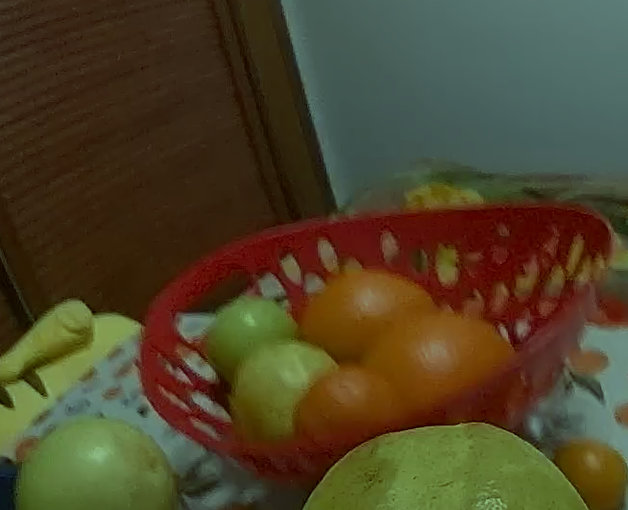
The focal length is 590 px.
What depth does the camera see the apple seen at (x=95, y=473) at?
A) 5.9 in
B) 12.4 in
A
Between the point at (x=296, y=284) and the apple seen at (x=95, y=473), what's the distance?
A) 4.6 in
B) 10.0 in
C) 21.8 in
B
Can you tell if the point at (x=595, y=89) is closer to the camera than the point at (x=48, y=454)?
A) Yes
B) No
B
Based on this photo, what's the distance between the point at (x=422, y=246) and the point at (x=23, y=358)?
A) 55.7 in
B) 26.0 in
B
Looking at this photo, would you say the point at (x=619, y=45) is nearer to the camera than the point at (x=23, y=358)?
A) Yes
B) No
B
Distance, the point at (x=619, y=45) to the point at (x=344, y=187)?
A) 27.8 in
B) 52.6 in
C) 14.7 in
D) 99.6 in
B
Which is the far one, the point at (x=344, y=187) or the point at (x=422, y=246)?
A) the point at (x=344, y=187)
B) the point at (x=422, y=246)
A
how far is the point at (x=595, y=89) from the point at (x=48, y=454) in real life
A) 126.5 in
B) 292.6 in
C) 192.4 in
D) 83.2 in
D
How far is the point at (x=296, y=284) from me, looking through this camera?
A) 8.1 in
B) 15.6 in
B
